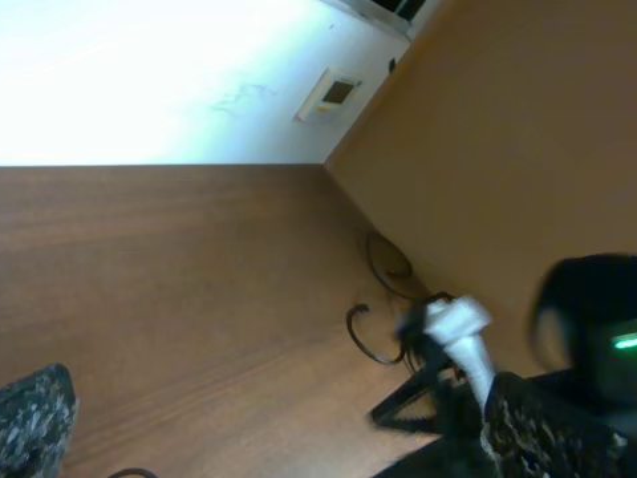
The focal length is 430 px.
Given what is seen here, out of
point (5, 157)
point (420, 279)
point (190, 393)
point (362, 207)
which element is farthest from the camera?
point (362, 207)

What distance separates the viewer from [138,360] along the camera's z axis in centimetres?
50.8

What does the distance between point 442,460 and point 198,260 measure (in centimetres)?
50.9

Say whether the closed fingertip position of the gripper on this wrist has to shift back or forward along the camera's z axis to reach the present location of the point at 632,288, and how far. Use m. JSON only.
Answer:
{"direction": "forward", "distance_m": 0.137}

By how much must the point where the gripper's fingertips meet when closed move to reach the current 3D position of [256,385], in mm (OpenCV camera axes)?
(-77, 167, 489)

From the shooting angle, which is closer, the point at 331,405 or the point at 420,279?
the point at 331,405

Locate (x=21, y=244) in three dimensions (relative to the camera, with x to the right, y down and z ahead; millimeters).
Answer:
(-373, 8, 514)

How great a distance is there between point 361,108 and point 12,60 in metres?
0.766

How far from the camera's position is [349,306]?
0.829 metres

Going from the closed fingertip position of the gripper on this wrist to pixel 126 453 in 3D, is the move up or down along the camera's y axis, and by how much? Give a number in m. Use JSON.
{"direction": "down", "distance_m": 0.190}

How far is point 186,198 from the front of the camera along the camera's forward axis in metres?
0.758

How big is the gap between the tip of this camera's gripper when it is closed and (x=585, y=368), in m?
0.219

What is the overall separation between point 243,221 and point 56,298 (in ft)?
1.236

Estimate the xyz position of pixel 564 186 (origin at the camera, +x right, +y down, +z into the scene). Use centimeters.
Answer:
(47.7, -10.2, 86.9)

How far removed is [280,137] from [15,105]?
1.750 feet

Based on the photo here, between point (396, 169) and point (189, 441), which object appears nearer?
point (189, 441)

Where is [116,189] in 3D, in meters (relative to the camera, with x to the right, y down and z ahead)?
(-0.326, -0.080, 0.671)

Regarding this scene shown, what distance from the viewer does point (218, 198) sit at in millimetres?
814

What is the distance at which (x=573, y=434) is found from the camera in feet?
0.239

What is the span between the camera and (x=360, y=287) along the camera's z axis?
892 millimetres

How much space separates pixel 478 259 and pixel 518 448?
95.4cm

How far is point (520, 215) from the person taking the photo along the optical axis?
0.924 m

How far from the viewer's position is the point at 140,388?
0.485m

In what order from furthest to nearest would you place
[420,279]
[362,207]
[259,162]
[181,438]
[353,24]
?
[362,207] → [420,279] → [259,162] → [353,24] → [181,438]

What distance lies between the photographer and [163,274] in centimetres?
61.6

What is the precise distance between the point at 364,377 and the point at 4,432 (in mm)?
697

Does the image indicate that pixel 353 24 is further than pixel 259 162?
No
